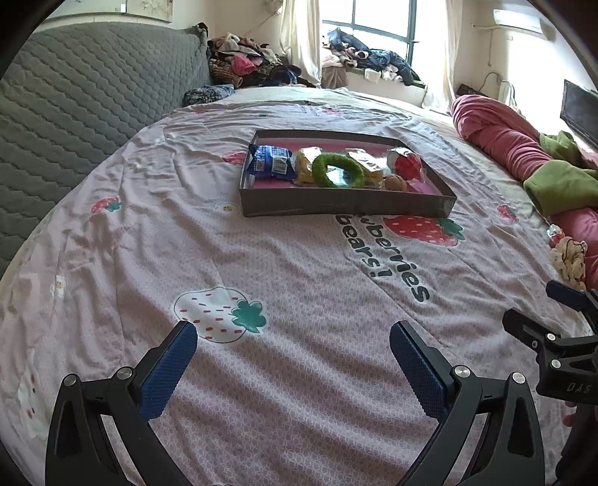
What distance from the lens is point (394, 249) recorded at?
226 mm

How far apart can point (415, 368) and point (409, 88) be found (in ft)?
10.471

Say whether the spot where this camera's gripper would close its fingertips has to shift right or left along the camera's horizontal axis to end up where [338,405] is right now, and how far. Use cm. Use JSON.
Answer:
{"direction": "right", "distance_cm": 2.8}

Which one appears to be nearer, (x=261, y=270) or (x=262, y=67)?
(x=261, y=270)

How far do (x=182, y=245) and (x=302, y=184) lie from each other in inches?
7.01

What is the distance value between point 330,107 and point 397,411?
870 mm

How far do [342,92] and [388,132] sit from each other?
102.0 cm

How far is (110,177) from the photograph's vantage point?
13.05 inches

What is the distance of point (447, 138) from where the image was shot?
25.49 inches

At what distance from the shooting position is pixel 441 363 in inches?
2.67

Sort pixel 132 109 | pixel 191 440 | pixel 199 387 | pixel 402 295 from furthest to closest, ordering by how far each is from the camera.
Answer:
pixel 132 109 → pixel 402 295 → pixel 199 387 → pixel 191 440

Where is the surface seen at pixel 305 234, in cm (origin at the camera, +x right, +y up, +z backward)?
(1.1, 2.4, -24.7)

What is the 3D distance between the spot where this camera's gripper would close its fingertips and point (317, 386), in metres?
0.052

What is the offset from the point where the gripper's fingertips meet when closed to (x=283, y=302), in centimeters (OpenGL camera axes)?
(-0.9, -0.3, -5.3)

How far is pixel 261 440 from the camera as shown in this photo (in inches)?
4.12

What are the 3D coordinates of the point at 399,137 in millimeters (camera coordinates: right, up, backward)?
(263, 300, -487)

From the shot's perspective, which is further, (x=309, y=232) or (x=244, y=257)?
(x=309, y=232)

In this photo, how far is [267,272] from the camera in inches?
8.08

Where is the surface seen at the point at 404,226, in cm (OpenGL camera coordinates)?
(13.7, 3.7, -26.5)

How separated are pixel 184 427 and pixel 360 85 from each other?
9.818ft

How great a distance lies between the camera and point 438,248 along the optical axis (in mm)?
231

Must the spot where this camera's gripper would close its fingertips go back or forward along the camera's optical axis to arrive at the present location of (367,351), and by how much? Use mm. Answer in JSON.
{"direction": "forward", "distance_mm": 19}

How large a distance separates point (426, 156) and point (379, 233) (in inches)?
13.61

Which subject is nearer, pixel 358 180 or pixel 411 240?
pixel 411 240

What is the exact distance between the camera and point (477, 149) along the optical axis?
631 mm

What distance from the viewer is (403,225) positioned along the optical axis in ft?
0.868

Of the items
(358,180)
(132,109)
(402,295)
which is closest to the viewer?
(402,295)
